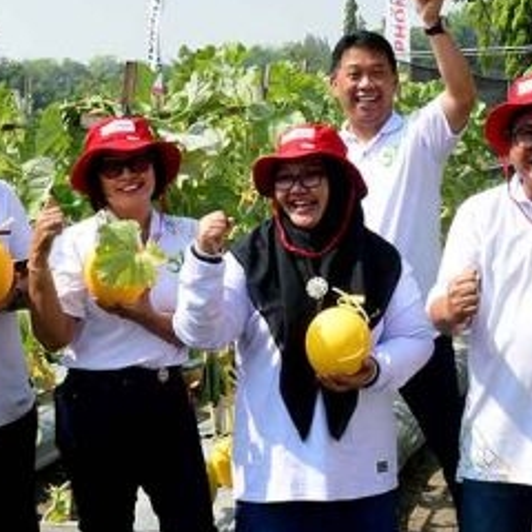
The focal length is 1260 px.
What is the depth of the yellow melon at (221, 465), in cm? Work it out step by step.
Edge pixels: (219, 437), (220, 489)
Physical size ≈ 24.6 cm
Apparent size = √((220 - 219)² + (489 - 437)²) = 52 px
Distance = focal length × physical size / apparent size = 1260 × 24.6 / 52 = 596.1 cm
